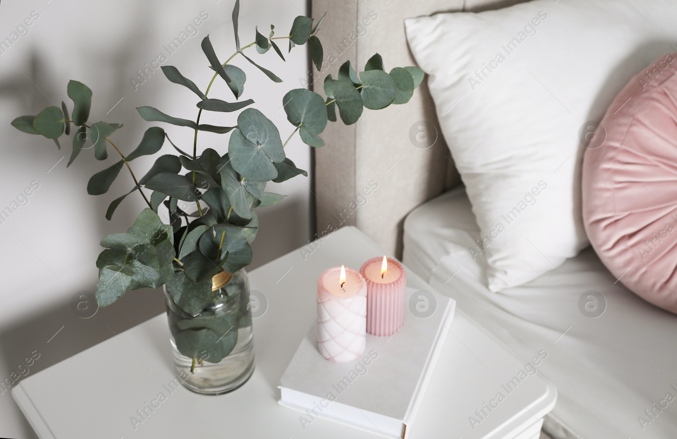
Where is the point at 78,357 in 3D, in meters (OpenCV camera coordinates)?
(-0.36, 0.19, 0.70)

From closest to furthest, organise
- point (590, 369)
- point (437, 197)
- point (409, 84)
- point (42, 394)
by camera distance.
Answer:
point (409, 84) → point (42, 394) → point (590, 369) → point (437, 197)

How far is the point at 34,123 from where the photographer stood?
0.48 metres

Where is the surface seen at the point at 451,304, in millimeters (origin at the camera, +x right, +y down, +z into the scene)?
(170, 127, 765)

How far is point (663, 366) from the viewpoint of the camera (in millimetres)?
768

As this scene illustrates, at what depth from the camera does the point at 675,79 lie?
2.67 ft

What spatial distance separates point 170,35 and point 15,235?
1.21ft

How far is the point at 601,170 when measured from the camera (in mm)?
817

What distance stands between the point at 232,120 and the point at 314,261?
0.28 m

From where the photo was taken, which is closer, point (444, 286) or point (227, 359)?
point (227, 359)

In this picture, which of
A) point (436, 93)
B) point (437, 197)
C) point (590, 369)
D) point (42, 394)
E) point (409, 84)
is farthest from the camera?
point (437, 197)

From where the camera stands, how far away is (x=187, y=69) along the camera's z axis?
0.80 m

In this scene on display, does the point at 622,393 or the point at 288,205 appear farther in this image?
the point at 288,205

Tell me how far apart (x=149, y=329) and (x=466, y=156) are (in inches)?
23.8

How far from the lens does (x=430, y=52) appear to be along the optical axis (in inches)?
35.1

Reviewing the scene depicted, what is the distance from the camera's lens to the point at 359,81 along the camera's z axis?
0.54 metres

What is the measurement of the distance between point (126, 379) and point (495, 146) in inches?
26.9

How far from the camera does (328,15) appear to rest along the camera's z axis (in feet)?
2.90

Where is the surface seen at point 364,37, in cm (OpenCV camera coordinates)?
(4, -30, 85)

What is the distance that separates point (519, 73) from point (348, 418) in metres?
0.63

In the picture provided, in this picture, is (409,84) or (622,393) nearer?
(409,84)

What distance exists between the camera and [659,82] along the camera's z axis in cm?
82

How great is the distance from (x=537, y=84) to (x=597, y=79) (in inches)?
4.2
